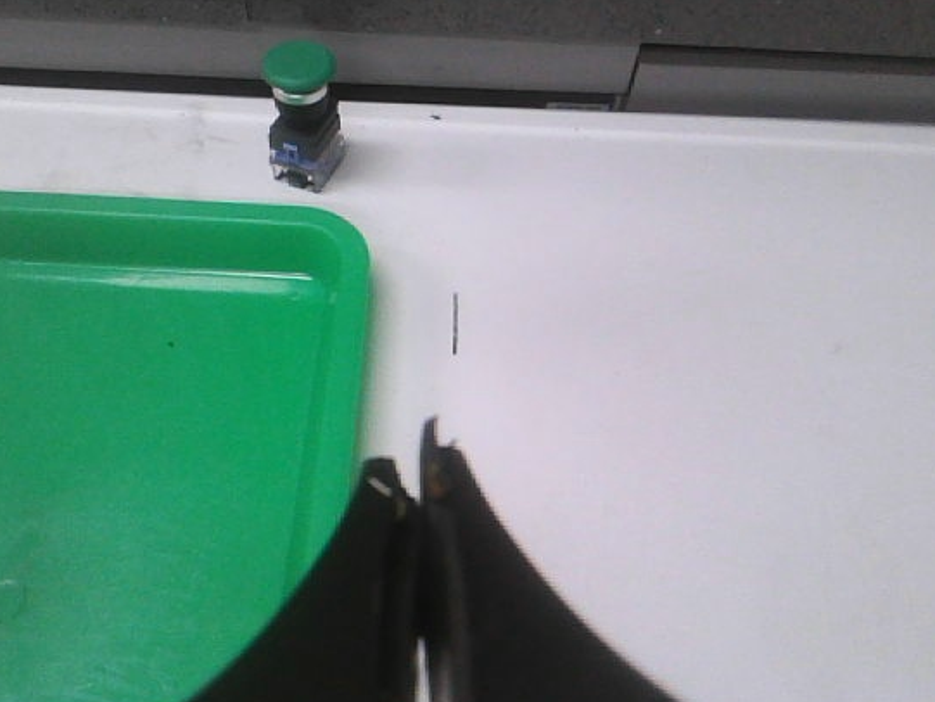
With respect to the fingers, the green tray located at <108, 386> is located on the left.
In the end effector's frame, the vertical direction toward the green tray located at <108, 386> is down.
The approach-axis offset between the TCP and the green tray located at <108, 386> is 0.25 m.
